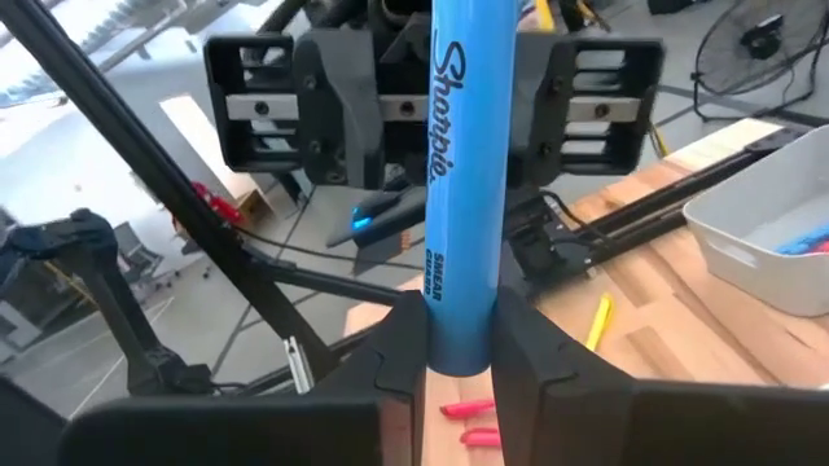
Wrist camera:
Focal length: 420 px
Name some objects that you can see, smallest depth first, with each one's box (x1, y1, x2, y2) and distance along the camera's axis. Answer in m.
gray plastic bin: [684, 127, 829, 317], 0.470 m
yellow highlighter: [585, 294, 613, 352], 0.491 m
black fan: [692, 0, 829, 120], 2.042 m

